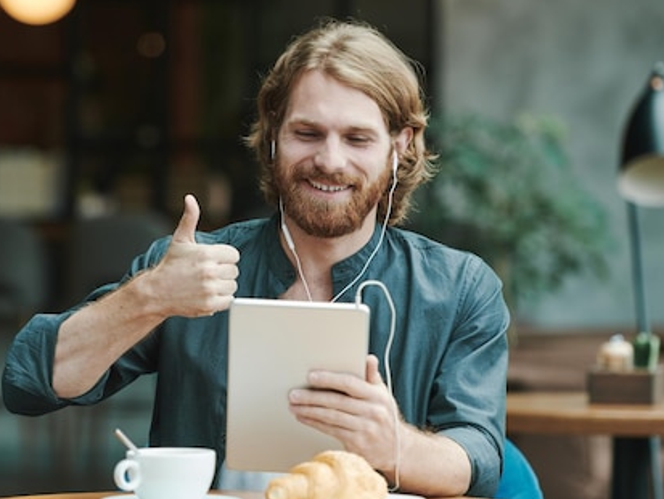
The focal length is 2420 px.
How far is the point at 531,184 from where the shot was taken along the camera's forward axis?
1017 cm

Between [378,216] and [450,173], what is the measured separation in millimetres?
6623

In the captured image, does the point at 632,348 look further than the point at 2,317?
No

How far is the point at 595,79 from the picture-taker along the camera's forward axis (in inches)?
497

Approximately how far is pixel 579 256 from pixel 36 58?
4607 millimetres

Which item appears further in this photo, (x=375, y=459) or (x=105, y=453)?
(x=105, y=453)

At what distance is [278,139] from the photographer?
11.1 ft

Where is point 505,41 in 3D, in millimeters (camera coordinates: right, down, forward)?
(907, -1088, 12686)

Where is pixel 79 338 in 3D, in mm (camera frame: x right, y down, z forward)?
(-324, 114, 3103)

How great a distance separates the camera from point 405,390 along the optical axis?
325cm

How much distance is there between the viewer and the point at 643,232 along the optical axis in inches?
495

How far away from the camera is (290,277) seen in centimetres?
340

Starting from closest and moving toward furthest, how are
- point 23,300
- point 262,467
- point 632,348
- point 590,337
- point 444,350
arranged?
point 262,467, point 444,350, point 632,348, point 590,337, point 23,300

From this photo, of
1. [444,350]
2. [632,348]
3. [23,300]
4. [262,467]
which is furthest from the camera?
[23,300]

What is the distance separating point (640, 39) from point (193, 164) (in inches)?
104

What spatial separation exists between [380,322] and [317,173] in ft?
0.74

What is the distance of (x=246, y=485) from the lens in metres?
3.20

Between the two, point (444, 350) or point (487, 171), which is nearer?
point (444, 350)

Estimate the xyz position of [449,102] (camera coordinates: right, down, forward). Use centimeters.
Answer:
(61, -77, 1269)

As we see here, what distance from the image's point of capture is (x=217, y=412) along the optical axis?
3.28m

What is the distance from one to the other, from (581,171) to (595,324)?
2.61ft

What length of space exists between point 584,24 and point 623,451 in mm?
7656

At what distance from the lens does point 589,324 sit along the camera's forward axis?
41.3 feet
